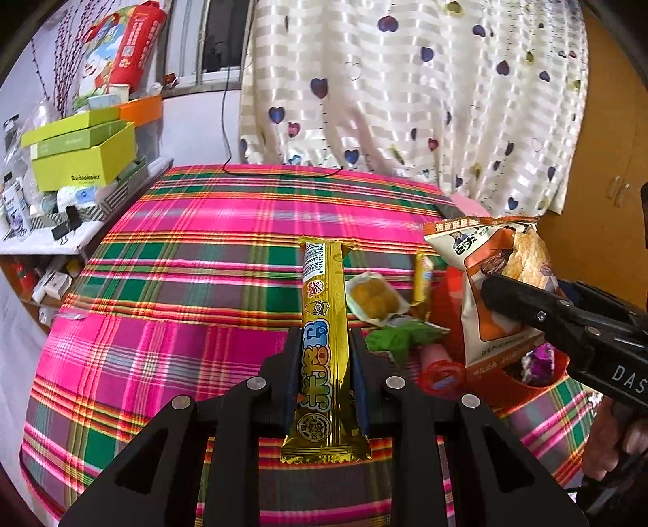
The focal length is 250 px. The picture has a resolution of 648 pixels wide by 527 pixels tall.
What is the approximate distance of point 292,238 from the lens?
1.175 feet

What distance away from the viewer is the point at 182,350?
0.20 meters

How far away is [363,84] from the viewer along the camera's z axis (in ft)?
1.61

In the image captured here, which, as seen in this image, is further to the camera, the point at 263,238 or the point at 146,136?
the point at 146,136

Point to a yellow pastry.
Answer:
[375, 301]

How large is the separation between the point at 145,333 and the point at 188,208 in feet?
0.85

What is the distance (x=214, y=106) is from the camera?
0.57 meters

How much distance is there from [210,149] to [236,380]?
71.6 centimetres

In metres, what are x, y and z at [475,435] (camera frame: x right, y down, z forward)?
(0.042, 0.045, 0.048)

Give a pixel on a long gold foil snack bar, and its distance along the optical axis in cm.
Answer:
(324, 324), 11.0 cm

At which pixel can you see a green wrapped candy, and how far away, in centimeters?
(399, 337), 21.2 centimeters

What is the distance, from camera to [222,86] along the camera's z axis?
21.30 inches

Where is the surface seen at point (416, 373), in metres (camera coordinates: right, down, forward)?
(0.096, 0.102, 0.225)

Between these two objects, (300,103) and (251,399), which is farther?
(300,103)

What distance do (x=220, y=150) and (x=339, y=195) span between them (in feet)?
1.44

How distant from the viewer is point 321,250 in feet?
0.47

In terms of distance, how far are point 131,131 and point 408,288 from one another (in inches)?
25.42

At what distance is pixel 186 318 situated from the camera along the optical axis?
232 millimetres

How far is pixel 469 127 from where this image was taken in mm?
599

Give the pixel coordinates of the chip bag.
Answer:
[481,318]

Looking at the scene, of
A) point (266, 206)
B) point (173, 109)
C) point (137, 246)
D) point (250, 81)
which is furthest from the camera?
point (173, 109)
